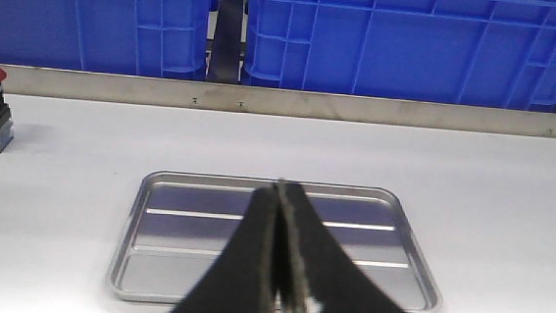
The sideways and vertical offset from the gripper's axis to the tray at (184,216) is 77 mm to the left and 172 mm down.
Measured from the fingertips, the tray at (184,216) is 311 mm away.
